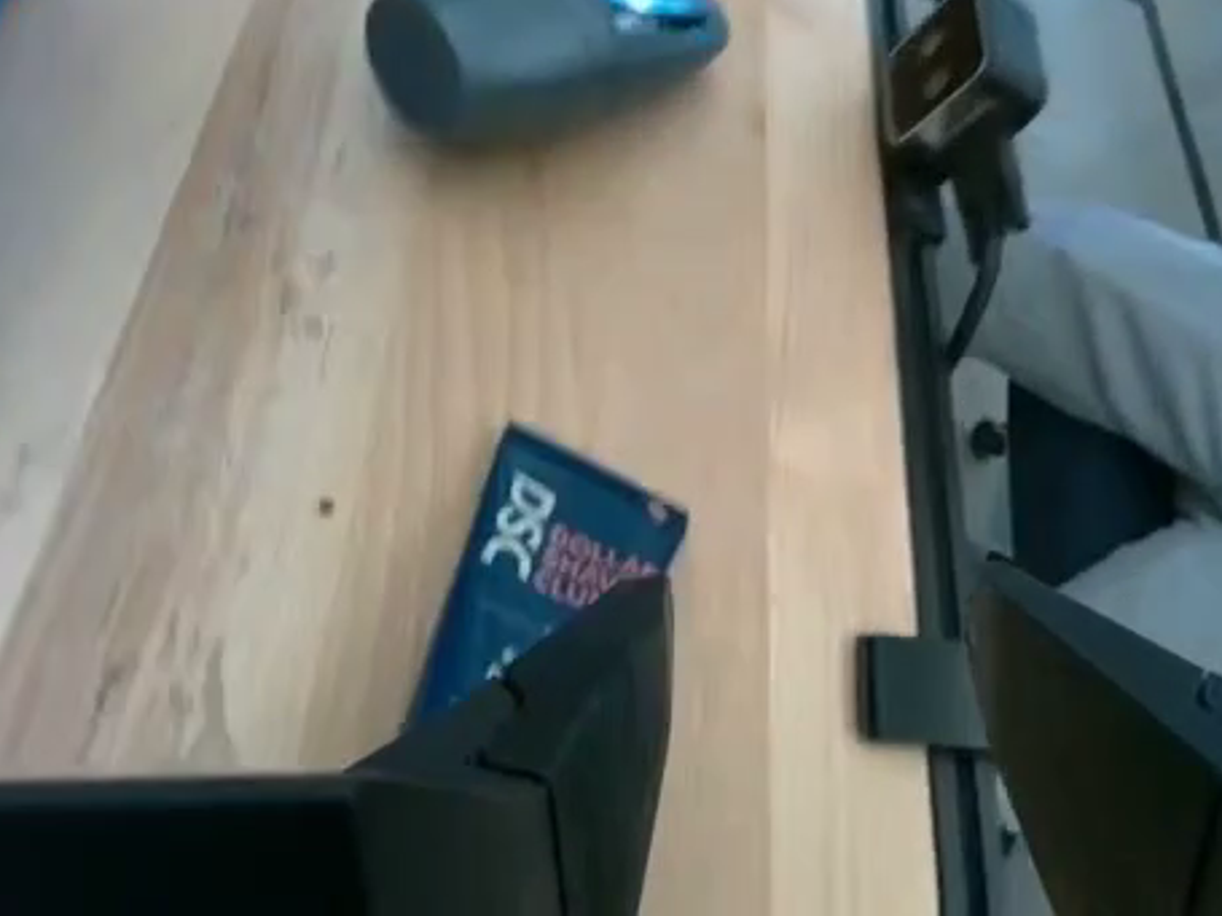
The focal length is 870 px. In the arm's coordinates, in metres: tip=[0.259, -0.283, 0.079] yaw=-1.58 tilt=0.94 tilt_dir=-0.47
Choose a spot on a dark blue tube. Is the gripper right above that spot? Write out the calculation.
Dark blue tube: pixel (541, 589)
Going straight down, the gripper lands at: (565, 699)
Gap right in the image ≈ -0.012 m
Gap up in the image ≈ 0.017 m
Image right, in the arm's axes = (cos(yaw), sin(yaw)) = (cos(-1.58), sin(-1.58)) = (-0.009, -1.000)
Image up, in the arm's axes = (-sin(yaw), cos(yaw)) = (1.000, -0.009)
Move = gap right × image right + gap up × image up = -0.012 × (-0.009, -1.000) + 0.017 × (1.000, -0.009) = (0.017, 0.012) m
New position = tip + move = (0.259, -0.283) + (0.017, 0.012) = (0.276, -0.271) m
Distance to move = √(0.017² + 0.012²) = 0.021 m
Lined up (within 0.02 m)? 0.021 ≥ 0.02, so no
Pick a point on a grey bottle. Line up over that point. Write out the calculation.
Grey bottle: pixel (527, 36)
Going straight down, the gripper lands at: (565, 699)
Gap right in the image ≈ -0.035 m
Gap up in the image ≈ 0.132 m
Image right, in the arm's axes = (cos(yaw), sin(yaw)) = (cos(-1.58), sin(-1.58)) = (-0.009, -1.000)
Image up, in the arm's axes = (-sin(yaw), cos(yaw)) = (1.000, -0.009)
Move = gap right × image right + gap up × image up = -0.035 × (-0.009, -1.000) + 0.132 × (1.000, -0.009) = (0.132, 0.034) m
New position = tip + move = (0.259, -0.283) + (0.132, 0.034) = (0.391, -0.249) m
Distance to move = √(0.132² + 0.034²) = 0.136 m
Lined up to begin with (within 0.02 m)? 0.136 ≥ 0.02, so no
